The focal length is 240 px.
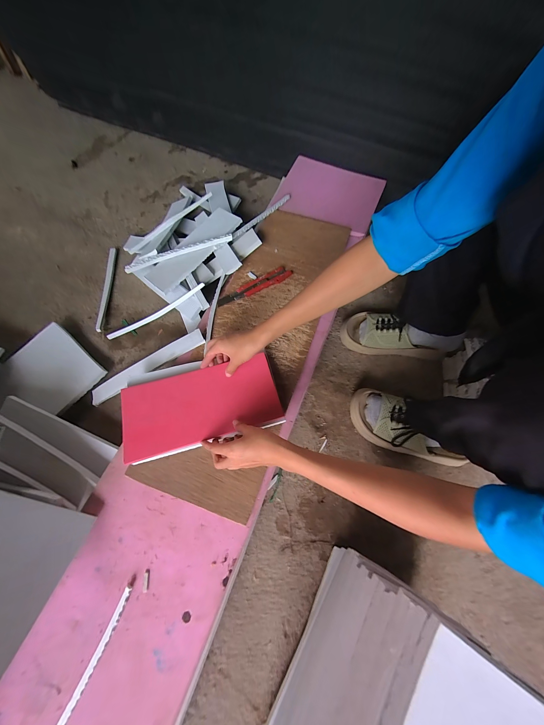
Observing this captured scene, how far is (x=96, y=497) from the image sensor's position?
40.2 centimetres

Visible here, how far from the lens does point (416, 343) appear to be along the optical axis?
1.689 feet

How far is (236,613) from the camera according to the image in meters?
0.40

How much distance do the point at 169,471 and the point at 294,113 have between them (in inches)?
35.88

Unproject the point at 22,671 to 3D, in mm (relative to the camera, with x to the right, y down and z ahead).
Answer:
(-347, 430, 328)

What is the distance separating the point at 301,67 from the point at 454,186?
0.66 meters

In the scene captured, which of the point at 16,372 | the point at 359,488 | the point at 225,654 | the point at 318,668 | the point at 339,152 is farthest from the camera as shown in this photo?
the point at 339,152

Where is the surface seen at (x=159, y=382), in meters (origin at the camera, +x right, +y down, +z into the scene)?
(-0.209, 0.037, 0.438)

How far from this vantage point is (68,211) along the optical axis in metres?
0.72

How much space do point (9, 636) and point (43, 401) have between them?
361 millimetres

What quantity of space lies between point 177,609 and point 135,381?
14.29 inches

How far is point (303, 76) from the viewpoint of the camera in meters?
0.58

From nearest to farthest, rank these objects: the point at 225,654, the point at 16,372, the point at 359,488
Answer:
the point at 359,488 < the point at 225,654 < the point at 16,372

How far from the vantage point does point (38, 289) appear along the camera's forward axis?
63.1 centimetres

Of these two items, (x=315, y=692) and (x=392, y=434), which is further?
(x=392, y=434)

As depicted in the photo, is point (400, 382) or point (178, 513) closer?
point (178, 513)

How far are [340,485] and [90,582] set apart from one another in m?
0.41

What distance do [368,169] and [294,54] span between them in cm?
32.0

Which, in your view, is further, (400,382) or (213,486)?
(400,382)

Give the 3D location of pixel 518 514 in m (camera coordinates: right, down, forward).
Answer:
(0.189, 0.116, 0.181)

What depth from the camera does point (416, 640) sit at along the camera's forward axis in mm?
207

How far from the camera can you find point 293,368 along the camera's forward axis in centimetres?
48.7

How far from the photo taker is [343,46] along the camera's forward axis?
1.711 ft
